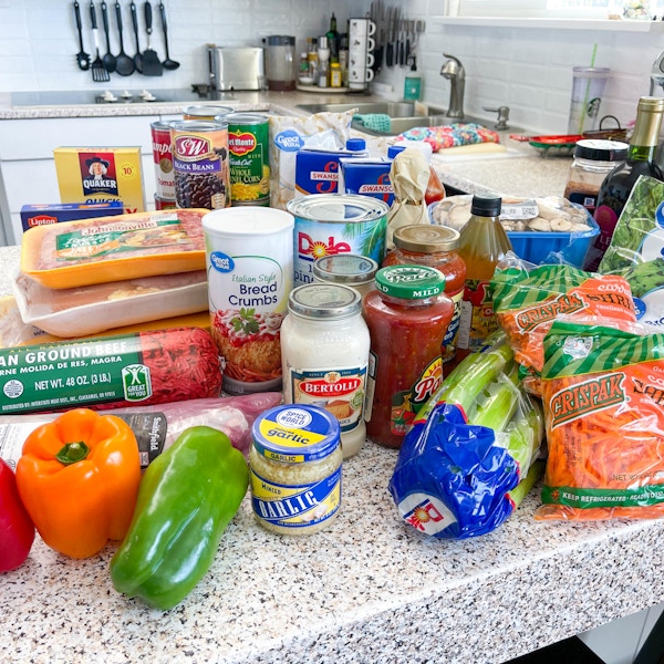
Question: Could you estimate how far the bread crumbs canister at x=248, y=291 is from the camera?
Answer: About 0.866 metres.

Question: Please give distance of the bread crumbs canister at x=248, y=291 from the salsa jar at x=403, y=346.
Answer: About 0.154 metres.

Question: What is the distance between the camera and the bag of celery sticks at x=470, y=449?
Answer: About 0.736 metres.

Question: Where along the depth axis is the bag of shredded carrots at x=616, y=421, counting from the camera?
Answer: About 0.778 metres.

Question: Find out if the spot at x=505, y=390 is farther than 2 metres from the camera
(yes/no)
Answer: No.

Question: What's the camera's distance to the green bell pepper at x=179, y=517?
Answer: About 0.704 metres.

